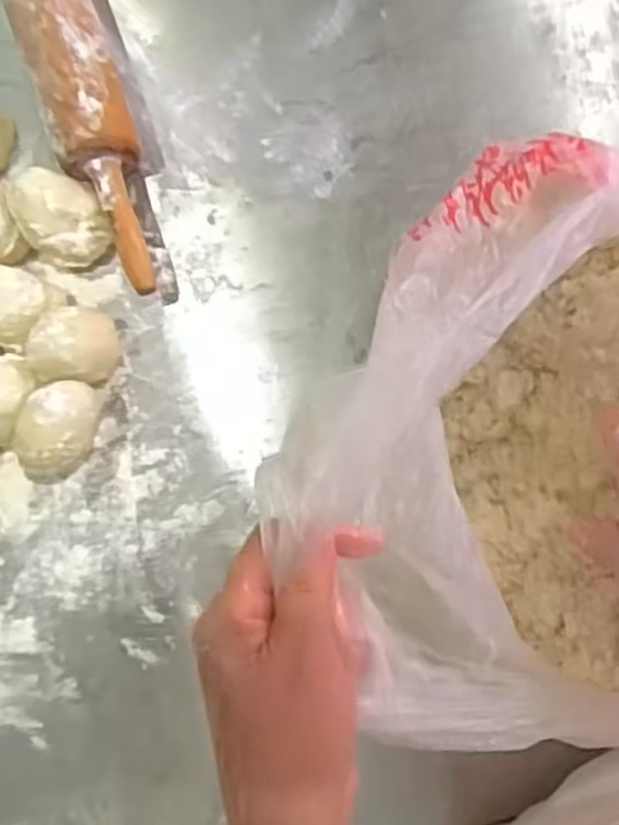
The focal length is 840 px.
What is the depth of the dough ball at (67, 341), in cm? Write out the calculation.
Edge pixels: (24, 347), (122, 347)
Real size ≈ 6.4 cm
Size in pixels = 122 − 24 = 98 px
Distance = focal length × real size ÷ size in pixels = 840 × 6.4 ÷ 98 = 54.9 cm
